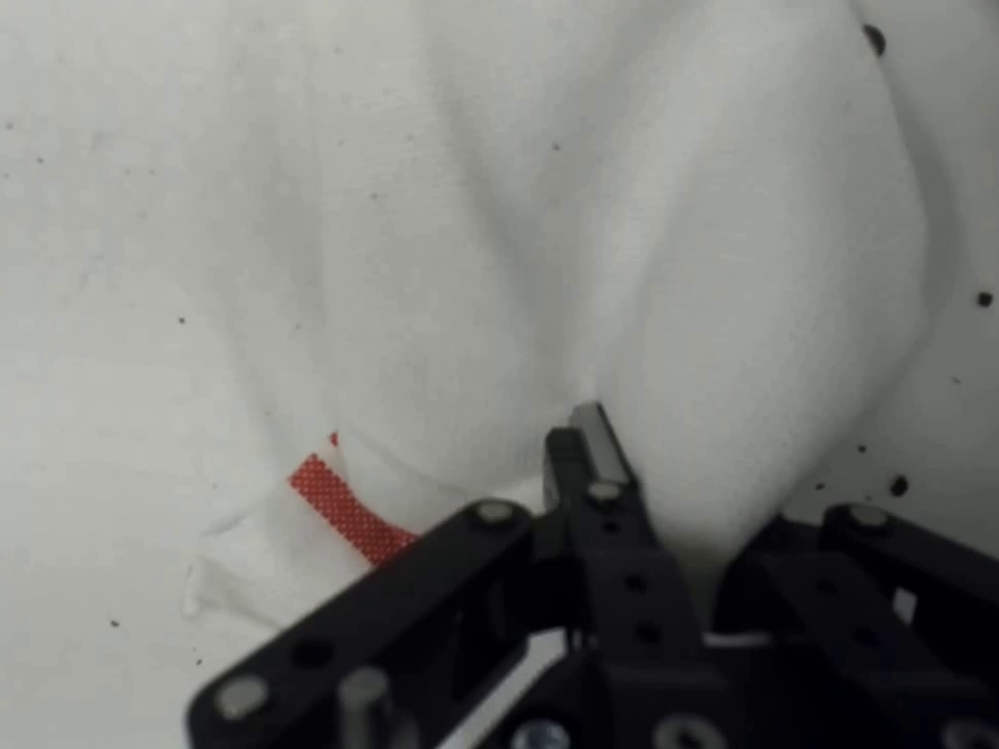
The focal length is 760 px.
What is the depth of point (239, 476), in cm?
21.0
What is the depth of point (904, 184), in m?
0.136
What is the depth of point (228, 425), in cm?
20.7
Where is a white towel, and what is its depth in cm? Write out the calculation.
Position in the image: (620, 216)
Endpoints: (322, 293), (921, 293)
Size in pixels = 921 - 322 = 599 px
True size ≈ 12.7 cm
Depth = focal length × true size / size in pixels = 760 × 12.7 / 599 = 16.1 cm
